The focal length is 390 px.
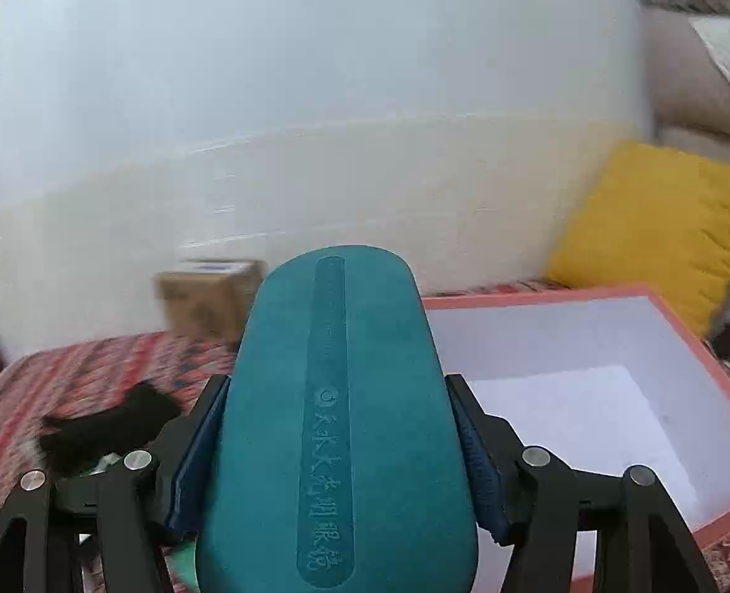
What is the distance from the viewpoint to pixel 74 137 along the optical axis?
0.485m

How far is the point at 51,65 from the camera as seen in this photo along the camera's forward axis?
0.410 metres

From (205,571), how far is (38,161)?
76.3cm

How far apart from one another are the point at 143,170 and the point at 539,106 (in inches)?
26.50

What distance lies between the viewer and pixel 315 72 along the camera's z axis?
1.656ft

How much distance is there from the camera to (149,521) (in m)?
0.059

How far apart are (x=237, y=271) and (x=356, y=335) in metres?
0.465

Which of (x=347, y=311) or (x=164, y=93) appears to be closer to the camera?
(x=347, y=311)

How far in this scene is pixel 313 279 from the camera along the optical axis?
0.139 meters

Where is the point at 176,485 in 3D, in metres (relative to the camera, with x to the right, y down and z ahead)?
(-0.040, 0.041, 0.069)

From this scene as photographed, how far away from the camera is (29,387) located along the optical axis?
501mm

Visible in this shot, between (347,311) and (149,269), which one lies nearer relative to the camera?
(347,311)

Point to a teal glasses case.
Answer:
[336, 461]

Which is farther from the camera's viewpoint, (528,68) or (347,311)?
(528,68)

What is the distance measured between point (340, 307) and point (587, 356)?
0.440 meters

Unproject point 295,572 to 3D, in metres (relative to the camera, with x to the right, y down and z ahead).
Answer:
(-0.013, 0.054, 0.061)

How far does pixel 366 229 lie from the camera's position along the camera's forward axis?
0.632 m

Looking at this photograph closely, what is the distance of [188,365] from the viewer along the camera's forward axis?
1.791 ft
